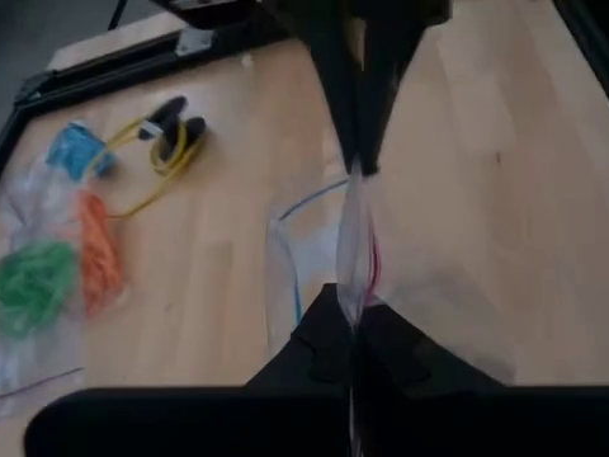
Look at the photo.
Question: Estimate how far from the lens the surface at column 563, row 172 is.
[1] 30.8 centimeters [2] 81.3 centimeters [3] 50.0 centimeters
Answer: 1

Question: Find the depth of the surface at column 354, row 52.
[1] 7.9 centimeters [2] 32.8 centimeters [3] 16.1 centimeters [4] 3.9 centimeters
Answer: 3

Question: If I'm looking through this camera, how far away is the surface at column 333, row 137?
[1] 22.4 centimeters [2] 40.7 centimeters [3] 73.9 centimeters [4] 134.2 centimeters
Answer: 2

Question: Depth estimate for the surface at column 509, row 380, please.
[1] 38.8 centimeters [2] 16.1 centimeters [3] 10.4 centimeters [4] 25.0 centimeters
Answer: 4

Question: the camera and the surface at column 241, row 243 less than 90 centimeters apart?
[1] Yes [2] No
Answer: 1

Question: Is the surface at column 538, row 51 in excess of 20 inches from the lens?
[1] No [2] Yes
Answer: 1

